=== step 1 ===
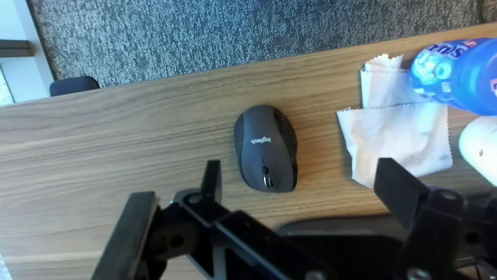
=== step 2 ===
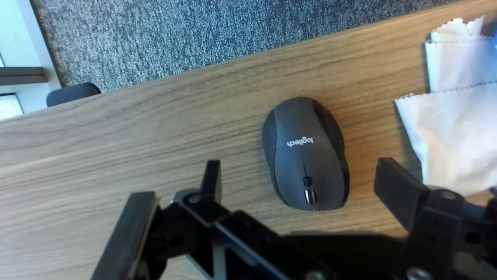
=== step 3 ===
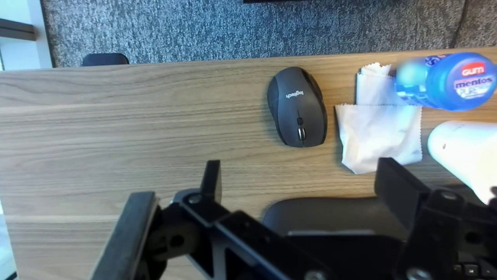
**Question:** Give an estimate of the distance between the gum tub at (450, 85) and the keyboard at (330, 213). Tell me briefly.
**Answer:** Close to 21.2 cm.

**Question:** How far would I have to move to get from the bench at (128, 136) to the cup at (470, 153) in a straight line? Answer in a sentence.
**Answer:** That's roughly 41.4 cm.

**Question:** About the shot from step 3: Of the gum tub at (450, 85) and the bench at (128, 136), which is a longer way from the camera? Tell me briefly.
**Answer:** The bench, by depth.

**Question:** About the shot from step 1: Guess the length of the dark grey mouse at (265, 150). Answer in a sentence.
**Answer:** It comes to about 9.3 cm.

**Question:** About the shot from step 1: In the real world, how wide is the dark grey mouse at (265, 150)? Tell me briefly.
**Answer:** About 6.5 cm, judging by the image.

